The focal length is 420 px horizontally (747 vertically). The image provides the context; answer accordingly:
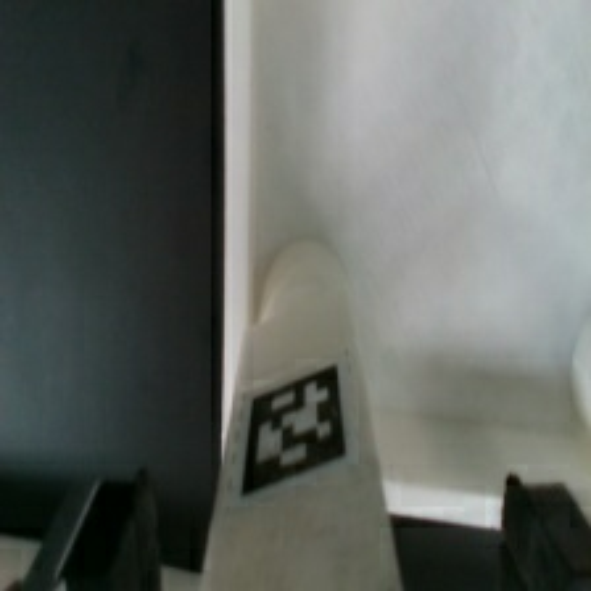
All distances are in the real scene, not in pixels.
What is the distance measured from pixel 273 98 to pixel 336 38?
2.3 centimetres

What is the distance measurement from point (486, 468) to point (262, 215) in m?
0.09

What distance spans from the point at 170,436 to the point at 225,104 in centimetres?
7.6

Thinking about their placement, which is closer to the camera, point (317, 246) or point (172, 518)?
point (317, 246)

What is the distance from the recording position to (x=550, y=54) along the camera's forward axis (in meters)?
0.13

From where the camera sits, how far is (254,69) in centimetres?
13.2

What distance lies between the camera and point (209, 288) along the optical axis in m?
0.15

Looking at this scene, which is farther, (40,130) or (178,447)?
(178,447)

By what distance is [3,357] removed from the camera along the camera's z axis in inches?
6.05

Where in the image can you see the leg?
(299, 423)

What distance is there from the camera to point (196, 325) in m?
0.15

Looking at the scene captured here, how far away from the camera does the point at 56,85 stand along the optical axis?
135 millimetres

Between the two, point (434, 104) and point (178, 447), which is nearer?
point (434, 104)

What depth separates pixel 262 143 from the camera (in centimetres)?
13.7

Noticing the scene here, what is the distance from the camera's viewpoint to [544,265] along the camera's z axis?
0.15 meters

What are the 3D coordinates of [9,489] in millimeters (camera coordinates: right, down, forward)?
(-115, 44, 165)

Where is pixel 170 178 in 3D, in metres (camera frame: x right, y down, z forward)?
(-0.044, -0.021, 0.141)

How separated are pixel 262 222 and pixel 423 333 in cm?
6.3
